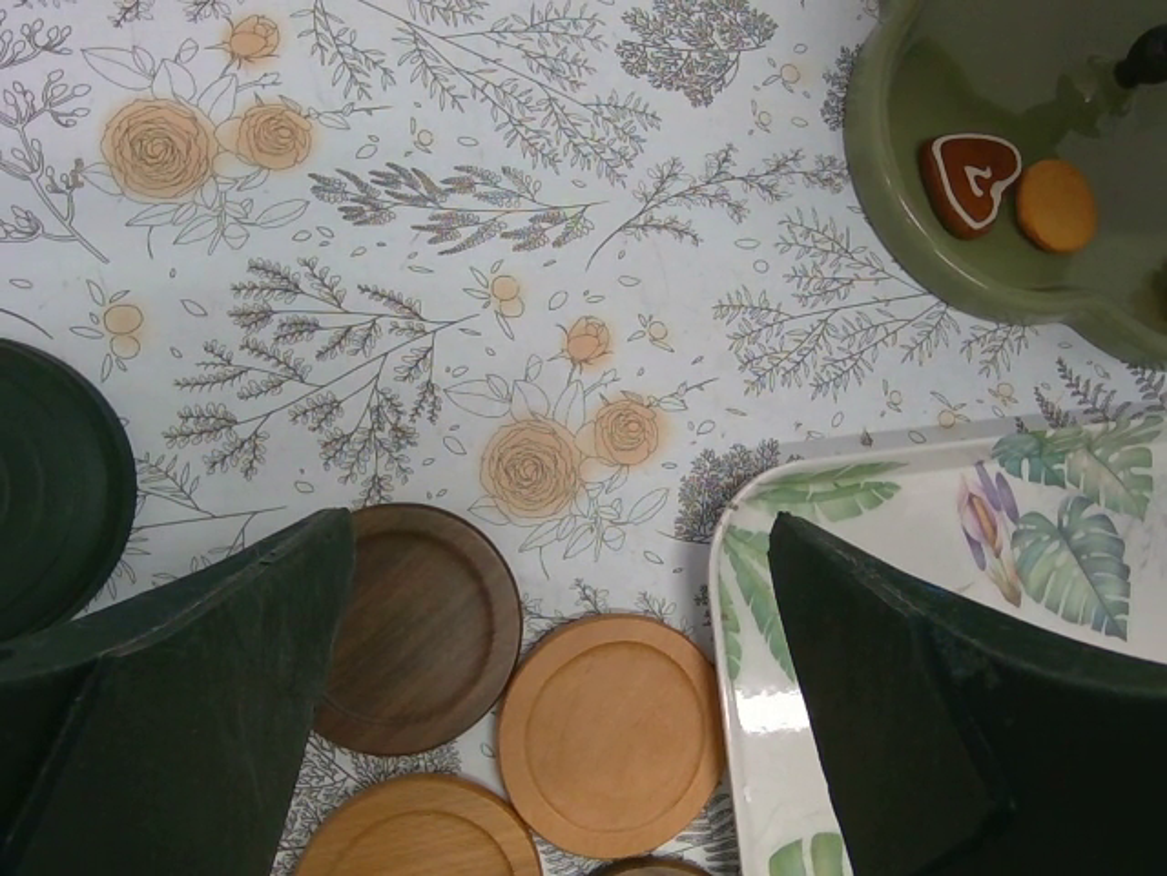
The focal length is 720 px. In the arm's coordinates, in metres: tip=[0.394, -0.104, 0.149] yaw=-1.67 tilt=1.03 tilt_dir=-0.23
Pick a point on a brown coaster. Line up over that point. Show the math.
Brown coaster: at (431, 628)
Spot straight below the gripper: (496, 537)
Gap right in the picture ≈ -0.024 m
Gap up in the picture ≈ -0.033 m
Picture right, in the arm's axes = (cos(yaw), sin(yaw)) = (cos(-1.67), sin(-1.67)) = (-0.099, -0.995)
Picture up, in the arm's axes = (-sin(yaw), cos(yaw)) = (0.995, -0.099)
Move = gap right · picture right + gap up · picture up = -0.024 · (-0.099, -0.995) + (-0.033) · (0.995, -0.099) = (-0.030, 0.027) m
New position = tip + move = (0.394, -0.104) + (-0.030, 0.027) = (0.364, -0.077) m
Distance to move = √((-0.030)² + 0.027²) = 0.040 m
Lined up to begin with (within 0.02 m)? 0.040 ≥ 0.02, so no
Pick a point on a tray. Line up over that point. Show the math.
Tray: at (1040, 524)
Spot straight below the gripper: (496, 537)
Gap right in the picture ≈ 0.236 m
Gap up in the picture ≈ 0.007 m
Picture right, in the arm's axes = (cos(yaw), sin(yaw)) = (cos(-1.67), sin(-1.67)) = (-0.099, -0.995)
Picture up, in the arm's axes = (-sin(yaw), cos(yaw)) = (0.995, -0.099)
Move = gap right · picture right + gap up · picture up = 0.236 · (-0.099, -0.995) + 0.007 · (0.995, -0.099) = (-0.016, -0.236) m
New position = tip + move = (0.394, -0.104) + (-0.016, -0.236) = (0.378, -0.340) m
Distance to move = √((-0.016)² + (-0.236)²) = 0.237 m
Lined up to begin with (within 0.02 m)? 0.237 ≥ 0.02, so no
